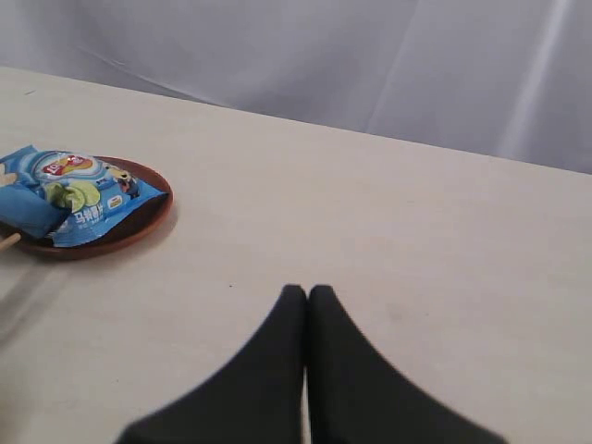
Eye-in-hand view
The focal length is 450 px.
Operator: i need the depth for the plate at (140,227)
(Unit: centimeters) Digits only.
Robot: 39.5
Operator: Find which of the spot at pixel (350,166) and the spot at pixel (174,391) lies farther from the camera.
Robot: spot at pixel (350,166)
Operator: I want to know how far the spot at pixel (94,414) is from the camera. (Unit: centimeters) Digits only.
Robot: 27.4
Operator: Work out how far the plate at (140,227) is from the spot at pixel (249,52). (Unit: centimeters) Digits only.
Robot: 60.7
